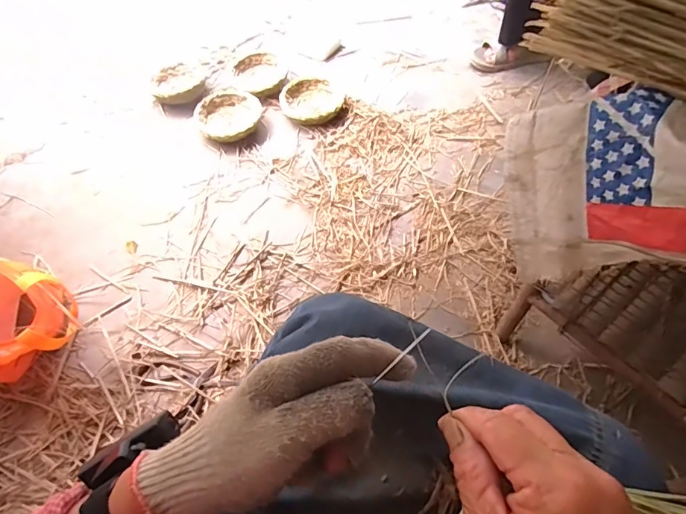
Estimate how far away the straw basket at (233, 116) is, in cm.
126.2
